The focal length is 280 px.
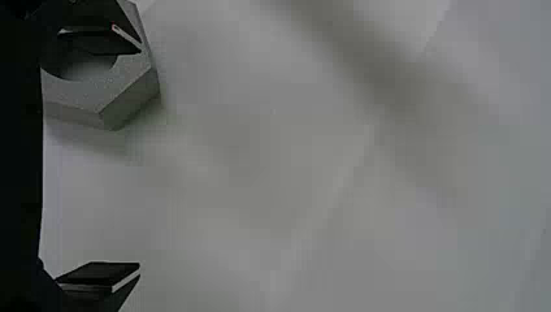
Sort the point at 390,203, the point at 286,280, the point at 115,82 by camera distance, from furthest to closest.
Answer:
the point at 390,203 → the point at 286,280 → the point at 115,82

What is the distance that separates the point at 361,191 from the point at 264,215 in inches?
4.33

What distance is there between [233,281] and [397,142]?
23.0cm

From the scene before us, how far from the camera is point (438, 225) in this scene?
0.326 meters

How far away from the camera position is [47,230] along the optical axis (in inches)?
8.43

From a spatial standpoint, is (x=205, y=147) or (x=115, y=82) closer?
(x=115, y=82)

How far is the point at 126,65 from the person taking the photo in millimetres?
201

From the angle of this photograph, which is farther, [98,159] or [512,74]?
[512,74]

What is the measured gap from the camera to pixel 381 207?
1.004 feet

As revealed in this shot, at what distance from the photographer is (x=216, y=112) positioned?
0.266 meters

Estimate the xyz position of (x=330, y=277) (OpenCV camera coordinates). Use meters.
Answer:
(0.054, 0.119, 0.279)

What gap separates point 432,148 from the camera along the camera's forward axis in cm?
33.6

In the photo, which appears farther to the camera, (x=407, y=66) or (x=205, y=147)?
(x=407, y=66)

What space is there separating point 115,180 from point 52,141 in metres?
0.056

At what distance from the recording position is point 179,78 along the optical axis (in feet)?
0.855

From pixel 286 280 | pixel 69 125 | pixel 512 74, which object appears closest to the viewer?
pixel 69 125

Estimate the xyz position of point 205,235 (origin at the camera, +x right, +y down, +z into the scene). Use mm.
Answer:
(-63, 69, 249)

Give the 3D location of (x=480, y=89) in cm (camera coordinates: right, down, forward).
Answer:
(27.3, -9.3, 37.2)

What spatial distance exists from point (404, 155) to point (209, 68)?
23.4 centimetres

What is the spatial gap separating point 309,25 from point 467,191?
0.908 feet

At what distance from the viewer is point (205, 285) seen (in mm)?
244

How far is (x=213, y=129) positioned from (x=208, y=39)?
0.295ft

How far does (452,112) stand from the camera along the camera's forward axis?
352 millimetres
